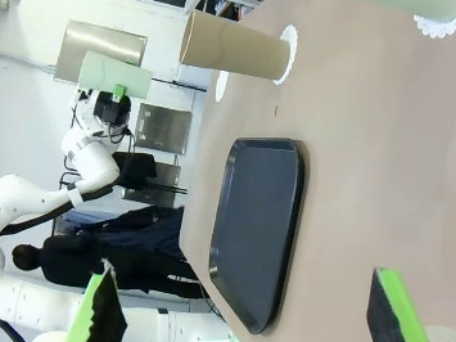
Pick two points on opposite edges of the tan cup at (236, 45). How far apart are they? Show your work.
True size ≈ 7.1 cm
Edge pixels: (230, 71), (242, 25)
Size in pixels = √((242 - 230)² + (71 - 25)²) = 48 px
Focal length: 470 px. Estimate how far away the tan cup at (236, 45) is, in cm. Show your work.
Depth = focal length · true size / size in pixels = 470 · 7.1 / 48 = 69.5 cm
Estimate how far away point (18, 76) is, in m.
4.220
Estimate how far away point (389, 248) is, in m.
0.373
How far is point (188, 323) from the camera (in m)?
1.067
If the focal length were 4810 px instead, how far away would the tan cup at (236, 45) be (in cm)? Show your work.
Depth = focal length · true size / size in pixels = 4810 · 7.1 / 48 = 711.5 cm
